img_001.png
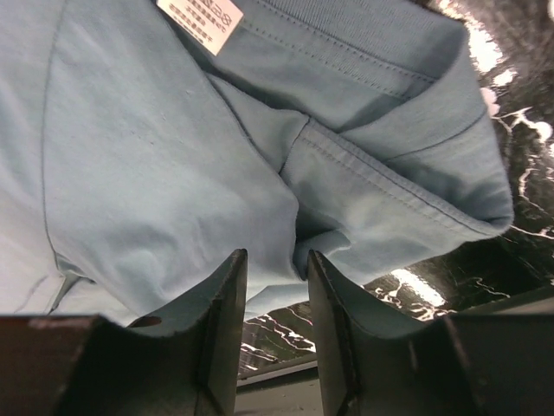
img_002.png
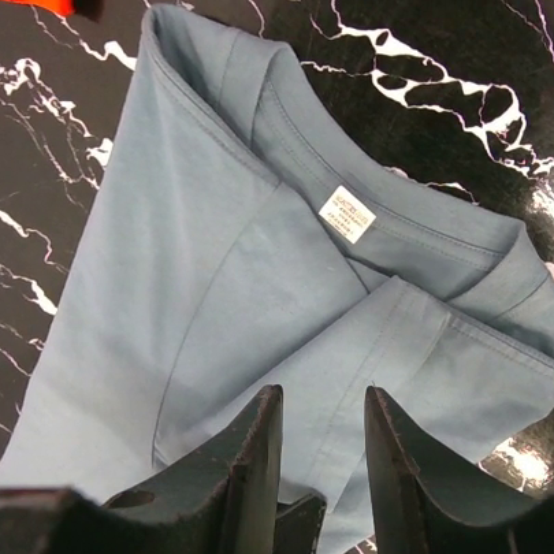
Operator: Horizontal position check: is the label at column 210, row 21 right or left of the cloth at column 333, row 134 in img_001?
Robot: left
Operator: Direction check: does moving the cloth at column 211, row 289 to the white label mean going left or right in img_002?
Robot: right
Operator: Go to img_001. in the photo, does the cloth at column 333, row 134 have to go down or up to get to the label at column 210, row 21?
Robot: up
